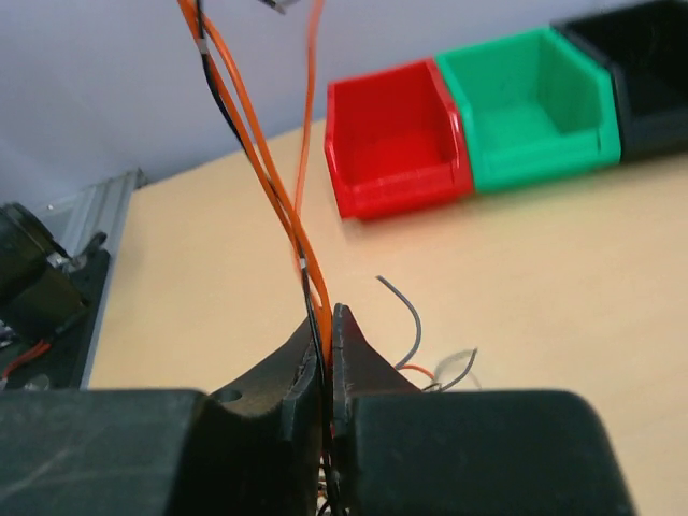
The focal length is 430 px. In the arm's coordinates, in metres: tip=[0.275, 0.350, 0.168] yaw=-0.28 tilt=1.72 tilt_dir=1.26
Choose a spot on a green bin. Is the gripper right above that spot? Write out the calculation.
Green bin: pixel (533, 99)
Spot straight below the gripper: (395, 483)
Error right in the image ≈ 0.199 m
Error up in the image ≈ 0.380 m
Image right, in the arm's axes = (cos(yaw), sin(yaw)) = (cos(-0.28), sin(-0.28)) = (0.961, -0.276)
Image up, in the arm's axes = (-sin(yaw), cos(yaw)) = (0.276, 0.961)
Move = error right × image right + error up × image up = 0.199 × (0.961, -0.276) + 0.380 × (0.276, 0.961) = (0.296, 0.310) m
New position = tip + move = (0.275, 0.350) + (0.296, 0.310) = (0.571, 0.660) m
Distance to move = √(0.296² + 0.310²) = 0.429 m
Lined up (within 0.02 m)? 0.429 ≥ 0.02, so no
